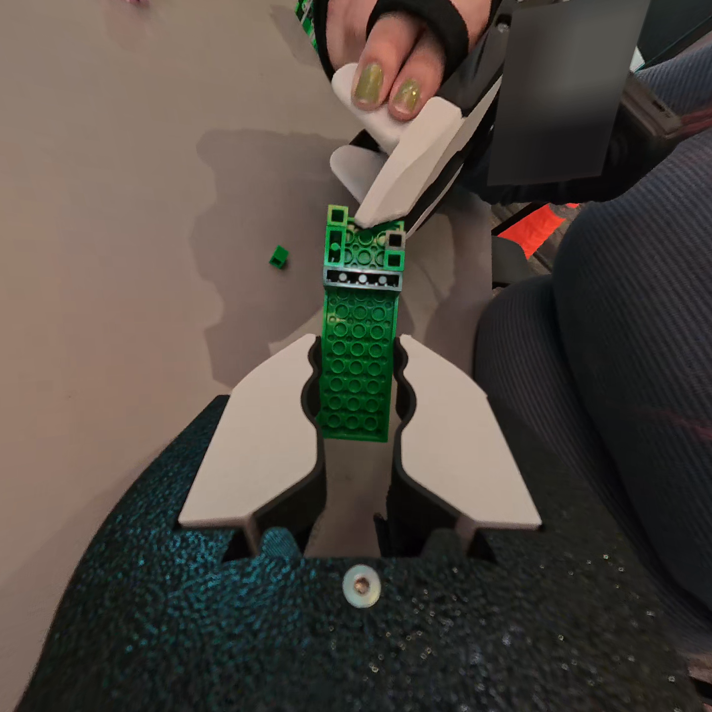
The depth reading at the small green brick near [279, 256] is 8 inches.
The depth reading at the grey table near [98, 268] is 6 inches.
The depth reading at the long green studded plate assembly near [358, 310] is 5 inches.
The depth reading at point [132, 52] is 8 inches.
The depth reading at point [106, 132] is 7 inches.
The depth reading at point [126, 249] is 6 inches.
